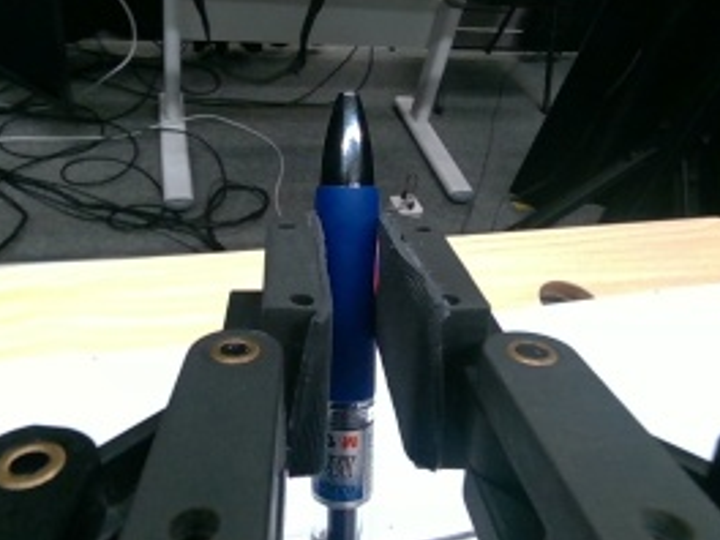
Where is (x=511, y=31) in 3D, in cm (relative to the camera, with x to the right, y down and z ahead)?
(53.0, -84.4, 212.3)

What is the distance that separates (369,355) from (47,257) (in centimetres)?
122.7

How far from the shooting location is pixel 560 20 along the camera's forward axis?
2124 millimetres

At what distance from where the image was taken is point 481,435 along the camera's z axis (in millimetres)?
80

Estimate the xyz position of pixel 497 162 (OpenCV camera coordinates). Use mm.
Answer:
(380, -301, 1686)

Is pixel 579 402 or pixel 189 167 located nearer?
pixel 579 402

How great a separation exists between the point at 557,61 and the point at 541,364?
7.662 feet

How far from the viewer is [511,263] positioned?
485mm

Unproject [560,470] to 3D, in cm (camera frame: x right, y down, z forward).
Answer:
(1.9, 1.9, 5.7)

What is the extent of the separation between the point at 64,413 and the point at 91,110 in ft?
4.723

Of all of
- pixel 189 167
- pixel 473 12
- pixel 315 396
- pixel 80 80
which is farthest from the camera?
pixel 473 12

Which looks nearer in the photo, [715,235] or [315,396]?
[315,396]

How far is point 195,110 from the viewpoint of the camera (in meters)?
1.603

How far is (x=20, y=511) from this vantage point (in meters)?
0.051

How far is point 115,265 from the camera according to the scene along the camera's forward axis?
1.311ft

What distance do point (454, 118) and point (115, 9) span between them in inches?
41.85

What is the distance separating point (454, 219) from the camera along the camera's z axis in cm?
146.8

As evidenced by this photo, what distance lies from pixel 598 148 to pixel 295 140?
751 millimetres

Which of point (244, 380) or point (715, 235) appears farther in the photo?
point (715, 235)

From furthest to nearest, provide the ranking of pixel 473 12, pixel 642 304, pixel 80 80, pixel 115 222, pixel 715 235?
1. pixel 473 12
2. pixel 80 80
3. pixel 115 222
4. pixel 715 235
5. pixel 642 304

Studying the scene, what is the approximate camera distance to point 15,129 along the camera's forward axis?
140.6cm

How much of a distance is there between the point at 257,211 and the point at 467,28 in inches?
46.03

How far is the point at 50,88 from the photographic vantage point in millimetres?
1298
